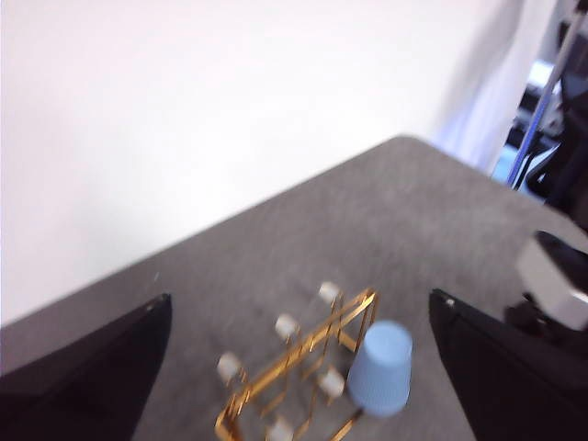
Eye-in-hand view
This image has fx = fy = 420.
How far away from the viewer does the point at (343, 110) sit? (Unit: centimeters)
94.5 cm
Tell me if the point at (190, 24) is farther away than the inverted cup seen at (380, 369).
Yep
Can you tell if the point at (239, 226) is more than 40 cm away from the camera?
Yep
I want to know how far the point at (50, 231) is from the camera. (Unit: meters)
0.653 m
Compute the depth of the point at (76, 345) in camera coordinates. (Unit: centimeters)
9.5 cm
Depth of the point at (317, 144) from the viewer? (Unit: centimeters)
95.4 cm
